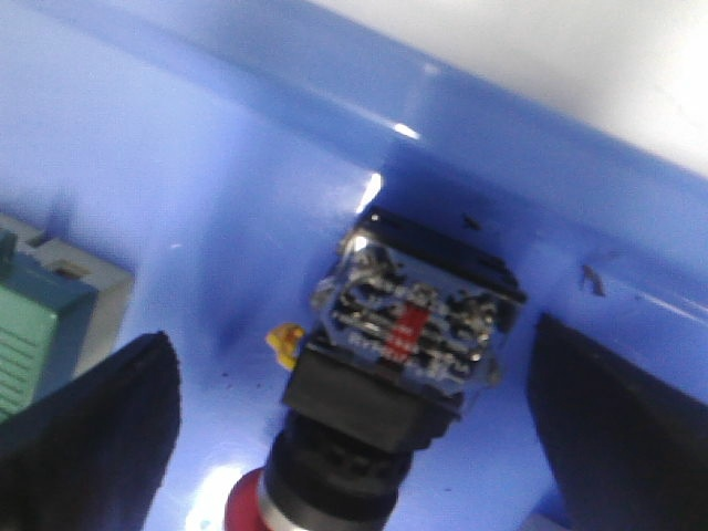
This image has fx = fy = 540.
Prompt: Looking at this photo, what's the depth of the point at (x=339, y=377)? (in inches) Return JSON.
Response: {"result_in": 4.1}

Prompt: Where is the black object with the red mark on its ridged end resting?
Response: in the blue tray

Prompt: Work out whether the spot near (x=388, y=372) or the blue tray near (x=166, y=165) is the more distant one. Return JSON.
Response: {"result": "blue tray"}

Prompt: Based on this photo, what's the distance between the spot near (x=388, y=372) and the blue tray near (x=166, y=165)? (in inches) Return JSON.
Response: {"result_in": 2.9}

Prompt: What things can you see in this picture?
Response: A blue tray, a black object with a red mark and a red part at its lower end, a green and grey object, a small yellow bit, and two dark blurry gripper fingers.

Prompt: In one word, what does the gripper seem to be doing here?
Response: grasping

